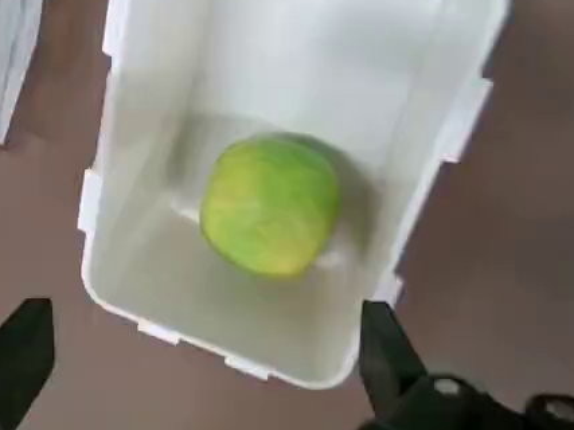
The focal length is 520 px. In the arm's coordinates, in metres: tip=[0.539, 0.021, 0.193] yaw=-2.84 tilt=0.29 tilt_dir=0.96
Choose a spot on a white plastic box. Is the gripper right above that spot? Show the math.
White plastic box: at (264, 14)
Where the gripper would land: (285, 155)
Offset right in the image ~ -0.021 m
Offset up in the image ~ 0.074 m
Image right, in the arm's axes = (cos(yaw), sin(yaw)) = (cos(-2.84), sin(-2.84)) = (-0.955, -0.297)
Image up, in the arm's axes = (-sin(yaw), cos(yaw)) = (0.297, -0.955)
Move = offset right * image right + offset up * image up = -0.021 * (-0.955, -0.297) + 0.074 * (0.297, -0.955) = (0.042, -0.064) m
Target = tip + move = (0.539, 0.021) + (0.042, -0.064) = (0.581, -0.043) m
Length of the move = sqrt(0.042**2 + (-0.064)**2) = 0.077 m
Lined up (within 0.02 m)? 0.077 >= 0.02, so no
